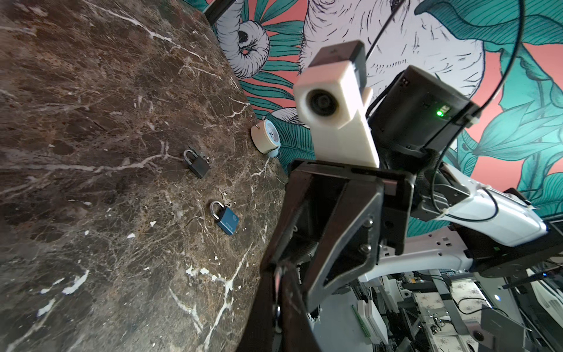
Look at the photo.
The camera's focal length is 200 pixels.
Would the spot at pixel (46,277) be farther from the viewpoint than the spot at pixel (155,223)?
No.

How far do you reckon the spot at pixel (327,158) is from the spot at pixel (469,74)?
24.2 in.

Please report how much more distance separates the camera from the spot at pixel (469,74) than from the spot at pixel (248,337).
17.9 in.

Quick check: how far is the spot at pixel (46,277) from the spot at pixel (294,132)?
25.3 in.

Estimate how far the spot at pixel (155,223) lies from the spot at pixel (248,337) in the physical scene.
10.0 in.

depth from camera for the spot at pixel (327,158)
6.8 in.

